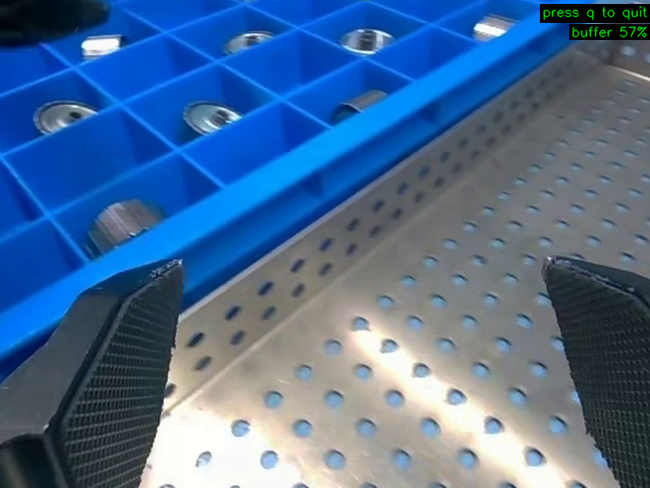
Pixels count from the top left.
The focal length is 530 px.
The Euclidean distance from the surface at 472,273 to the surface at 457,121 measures 2.9 inches.
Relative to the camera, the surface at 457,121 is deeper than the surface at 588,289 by 6.6 inches.
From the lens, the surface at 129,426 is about 2.9 inches away.
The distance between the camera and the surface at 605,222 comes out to 10.2 inches.
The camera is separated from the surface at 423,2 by 14.2 inches.
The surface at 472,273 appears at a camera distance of 9.3 inches.
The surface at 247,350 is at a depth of 8.2 inches.
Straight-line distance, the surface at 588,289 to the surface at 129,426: 2.9 inches.
